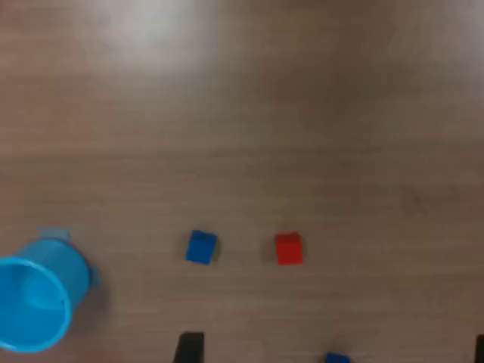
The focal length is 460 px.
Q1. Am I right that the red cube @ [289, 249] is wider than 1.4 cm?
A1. Yes

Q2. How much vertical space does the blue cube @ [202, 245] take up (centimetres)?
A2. 2.8 cm

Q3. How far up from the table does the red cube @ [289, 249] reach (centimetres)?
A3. 2.7 cm

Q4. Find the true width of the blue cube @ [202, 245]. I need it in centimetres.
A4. 2.6 cm

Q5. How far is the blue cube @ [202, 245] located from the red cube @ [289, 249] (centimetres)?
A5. 8.8 cm

